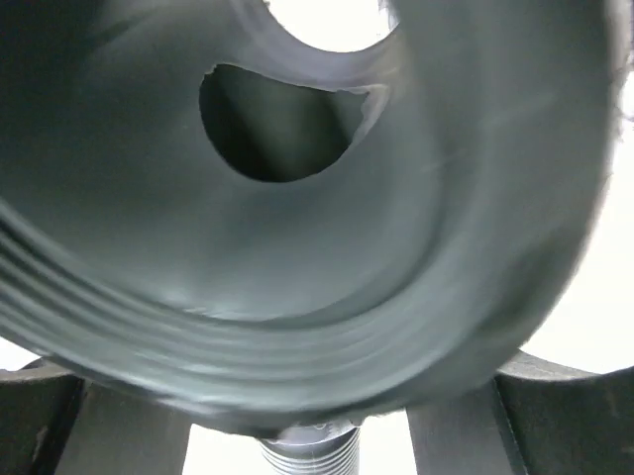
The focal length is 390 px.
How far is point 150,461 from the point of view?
0.301ft

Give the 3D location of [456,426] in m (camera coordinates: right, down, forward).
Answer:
(0.029, 0.038, 0.081)

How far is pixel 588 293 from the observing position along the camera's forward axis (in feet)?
0.965

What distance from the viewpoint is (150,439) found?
3.61 inches

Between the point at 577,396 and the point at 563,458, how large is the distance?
0.013 m

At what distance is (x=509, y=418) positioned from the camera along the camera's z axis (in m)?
0.058

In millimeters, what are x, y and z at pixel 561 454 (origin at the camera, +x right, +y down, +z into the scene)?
(33, 29, 52)

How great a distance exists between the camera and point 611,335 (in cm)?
28.5

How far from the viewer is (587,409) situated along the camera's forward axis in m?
0.046

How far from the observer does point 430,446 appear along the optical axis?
98mm

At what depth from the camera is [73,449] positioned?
0.065 metres

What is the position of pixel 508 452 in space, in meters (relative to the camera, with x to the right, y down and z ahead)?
(0.031, 0.035, 0.063)

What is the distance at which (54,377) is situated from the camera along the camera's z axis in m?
0.061

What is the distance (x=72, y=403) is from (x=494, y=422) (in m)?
0.069
